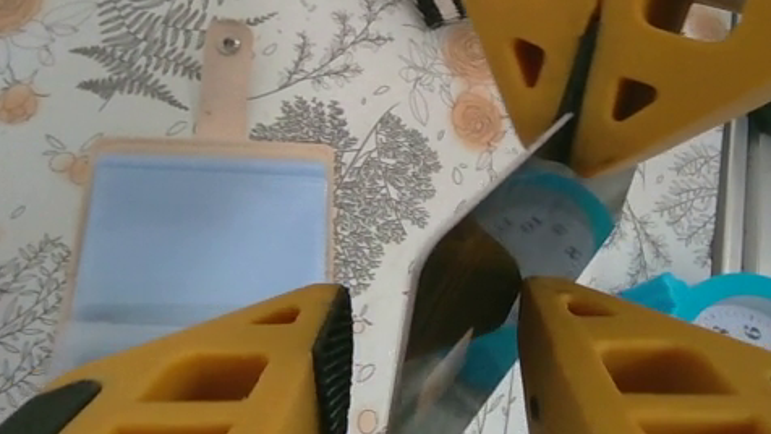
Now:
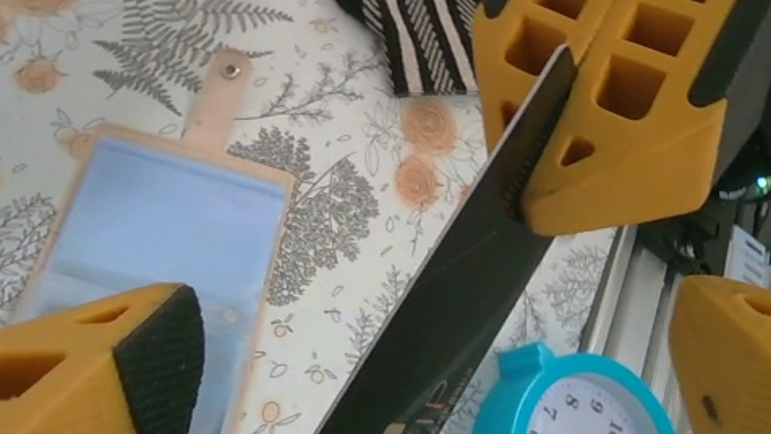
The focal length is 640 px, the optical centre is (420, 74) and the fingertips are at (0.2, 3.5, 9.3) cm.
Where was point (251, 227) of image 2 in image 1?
[296, 217]
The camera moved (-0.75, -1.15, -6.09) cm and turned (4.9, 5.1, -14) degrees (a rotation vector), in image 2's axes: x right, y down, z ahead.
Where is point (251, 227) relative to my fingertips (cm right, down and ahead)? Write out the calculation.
In image 1: (296, 217)
Lens distortion: small
Without the rotation = (296, 217) rotated by (-4.9, -5.1, 14) degrees = (193, 236)
Parallax in x = 193 - 251 = -58 px
Pixels from centre = 193 - 420 = -227 px
Depth = (focal length * move right - pixels from centre * move ahead) / parallax = (640 * (-0.75) - (-227) * (-6.09)) / (-58) = (-480 - 1382.43) / (-58) = -1862.43 / (-58) = 32.1 cm
Right of the camera = (x - centre x) * depth / focal length = (251 - 420) * 32.1 / 640 = -8.5 cm
Down from the camera = (y - centre y) * depth / focal length = (227 - 74) * 32.1 / 640 = 7.7 cm
From the fingertips = (right, down, depth) - fingertips = (-8.5, 7.7, 32.1) - (0.2, 3.5, 9.3) = (-8.7, 4.2, 22.8) cm
Is that point where the fingertips would close? no
